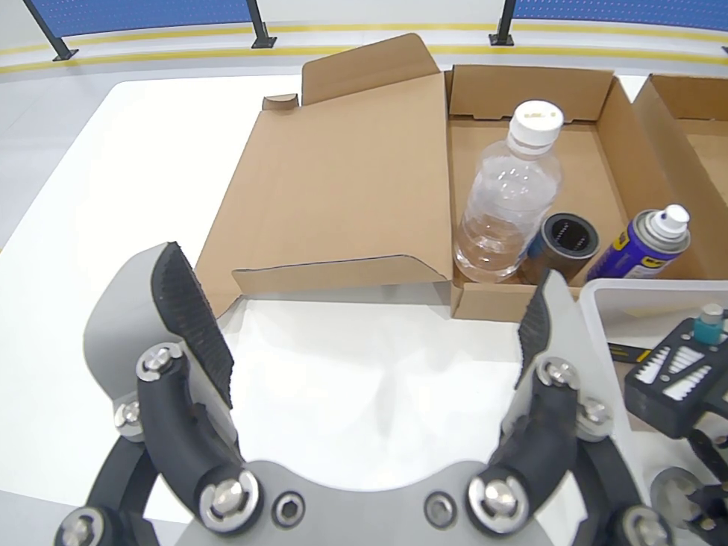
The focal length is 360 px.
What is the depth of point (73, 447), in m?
0.300
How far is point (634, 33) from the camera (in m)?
2.058
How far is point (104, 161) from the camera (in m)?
0.493
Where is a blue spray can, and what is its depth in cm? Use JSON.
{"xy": [655, 237], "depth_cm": 27.3}
